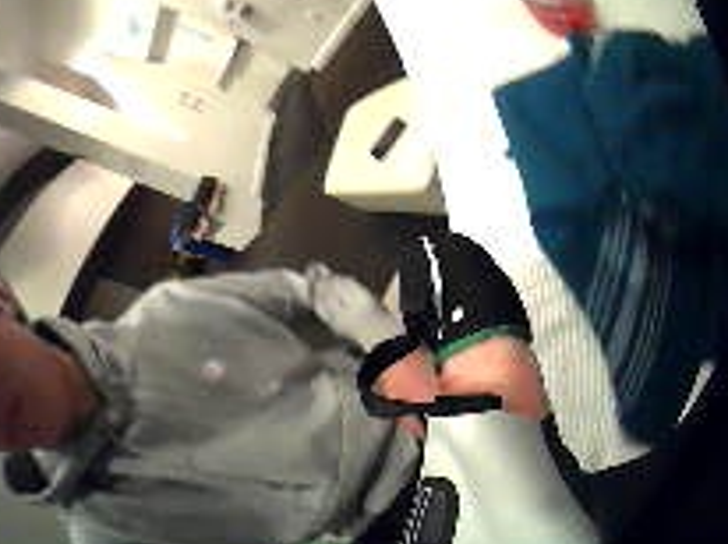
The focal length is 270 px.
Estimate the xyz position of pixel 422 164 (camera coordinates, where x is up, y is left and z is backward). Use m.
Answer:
(0.285, -0.171, -0.730)

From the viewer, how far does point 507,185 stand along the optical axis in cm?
24.4

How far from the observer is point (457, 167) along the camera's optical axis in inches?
11.34

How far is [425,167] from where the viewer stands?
0.719 m

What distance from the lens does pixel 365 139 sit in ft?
3.105

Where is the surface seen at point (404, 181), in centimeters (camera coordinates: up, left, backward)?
(25.0, -12.4, -77.2)

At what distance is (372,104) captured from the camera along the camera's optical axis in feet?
3.110

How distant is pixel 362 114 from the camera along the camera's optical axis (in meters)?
0.990

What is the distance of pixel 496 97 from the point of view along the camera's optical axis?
227 millimetres

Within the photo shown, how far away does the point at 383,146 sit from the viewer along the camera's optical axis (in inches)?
32.46

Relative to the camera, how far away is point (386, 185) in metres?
0.827
